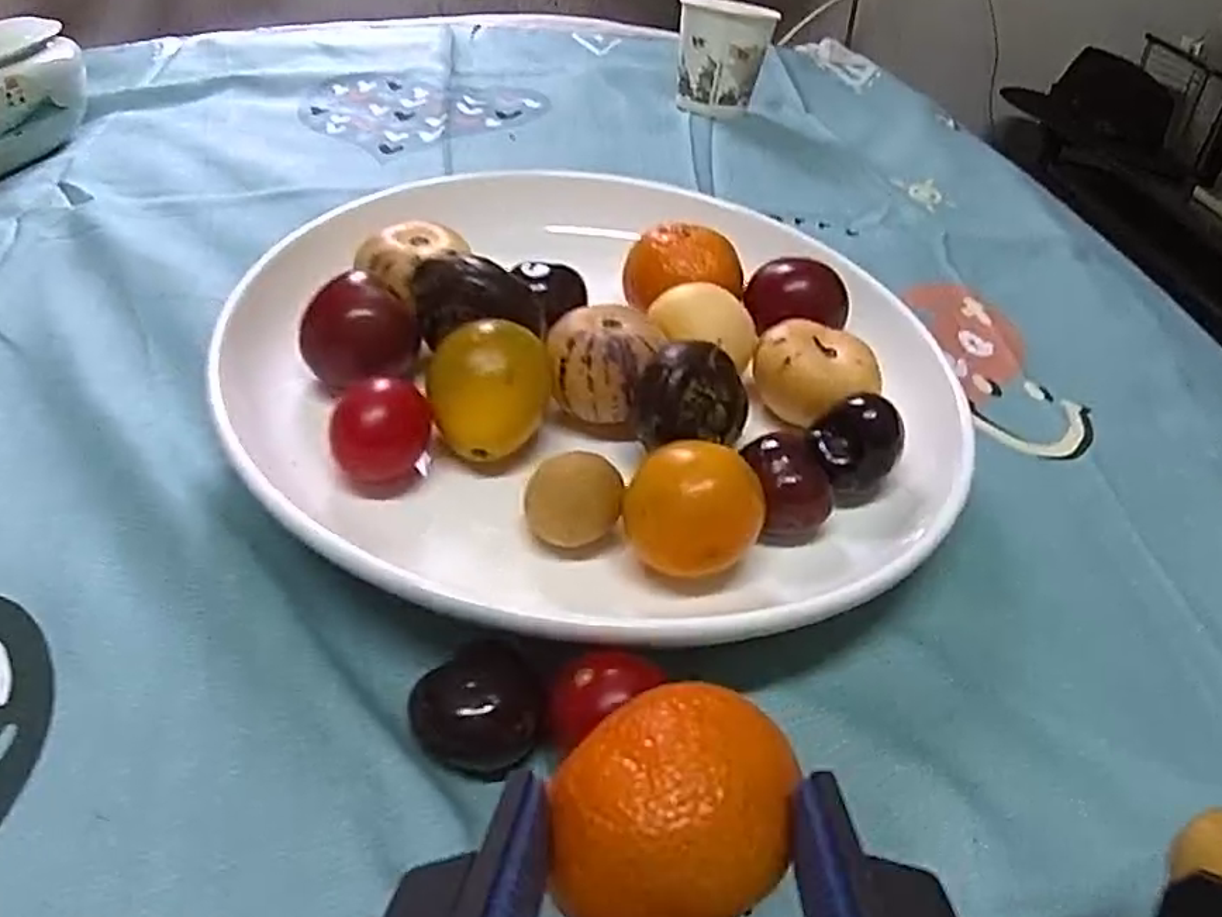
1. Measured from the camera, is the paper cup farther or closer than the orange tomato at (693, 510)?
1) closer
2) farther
2
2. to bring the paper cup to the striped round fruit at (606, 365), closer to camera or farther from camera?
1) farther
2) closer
2
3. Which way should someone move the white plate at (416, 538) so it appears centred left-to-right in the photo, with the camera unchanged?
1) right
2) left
1
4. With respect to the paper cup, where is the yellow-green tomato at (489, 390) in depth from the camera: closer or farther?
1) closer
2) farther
1
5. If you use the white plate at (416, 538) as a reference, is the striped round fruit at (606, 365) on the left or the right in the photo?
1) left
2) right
2
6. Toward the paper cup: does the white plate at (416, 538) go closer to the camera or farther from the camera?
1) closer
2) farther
2
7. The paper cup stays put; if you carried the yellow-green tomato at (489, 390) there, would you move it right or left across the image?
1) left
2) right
2
